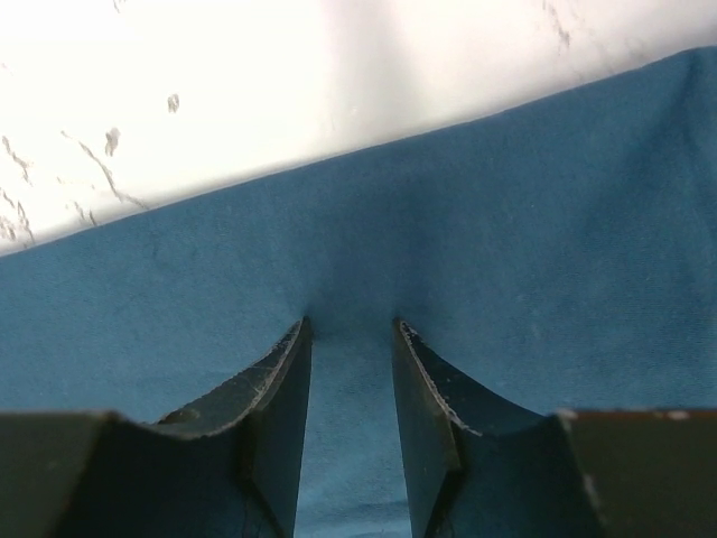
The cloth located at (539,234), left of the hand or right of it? Right.
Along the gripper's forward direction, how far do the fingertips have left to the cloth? 1.4 cm.
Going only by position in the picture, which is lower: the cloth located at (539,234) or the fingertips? The fingertips.
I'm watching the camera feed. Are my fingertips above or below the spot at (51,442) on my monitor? Above.
